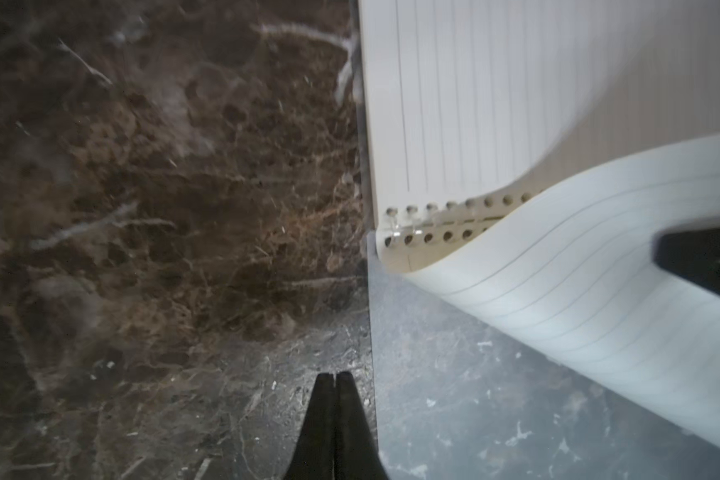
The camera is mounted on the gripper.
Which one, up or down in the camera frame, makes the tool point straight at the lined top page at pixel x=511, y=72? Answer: Shift up, then it points at the lined top page at pixel x=511, y=72.
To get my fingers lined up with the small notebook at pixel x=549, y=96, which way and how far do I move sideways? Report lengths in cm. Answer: 10.8 centimetres to the right.
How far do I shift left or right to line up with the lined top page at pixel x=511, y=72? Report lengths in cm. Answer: Something like 8.7 centimetres to the right.
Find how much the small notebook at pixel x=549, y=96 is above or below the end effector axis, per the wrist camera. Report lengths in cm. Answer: Target offset 8.1 centimetres up.
